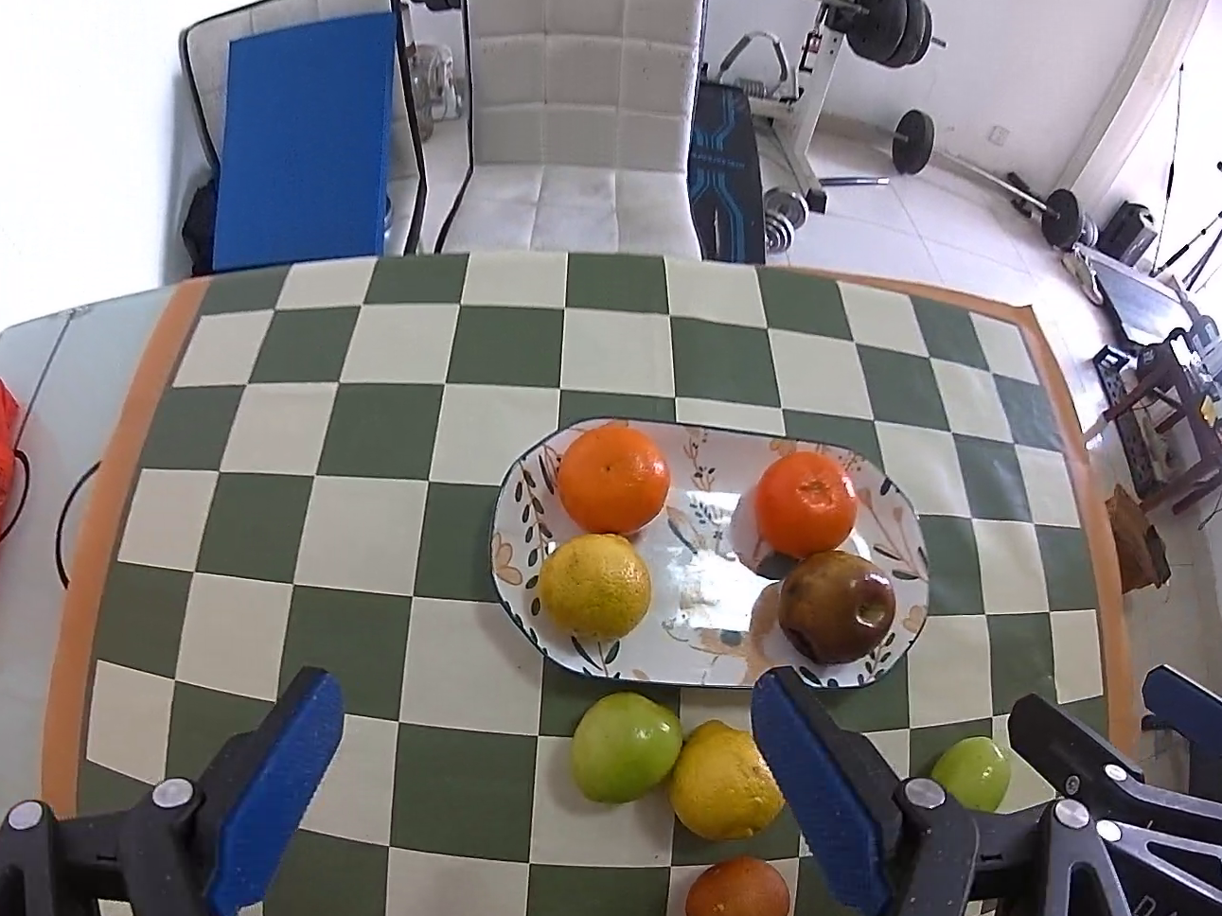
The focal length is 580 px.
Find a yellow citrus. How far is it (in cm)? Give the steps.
Pixel: (594, 584)
Opposite edges: (556, 627), (635, 548)
Size in the image = √((635 - 556)² + (627 - 548)²) = 112 px
Real size ≈ 5.5 cm
Distance = focal length × real size / size in the image = 580 × 5.5 / 112 = 28.5 cm
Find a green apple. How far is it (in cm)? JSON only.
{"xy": [626, 746], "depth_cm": 26.2}
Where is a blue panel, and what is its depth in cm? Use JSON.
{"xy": [302, 144], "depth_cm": 71.6}
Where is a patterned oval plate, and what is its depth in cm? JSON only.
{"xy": [902, 520], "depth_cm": 32.7}
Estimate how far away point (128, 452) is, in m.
0.374
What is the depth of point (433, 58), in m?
1.529
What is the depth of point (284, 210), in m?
0.754
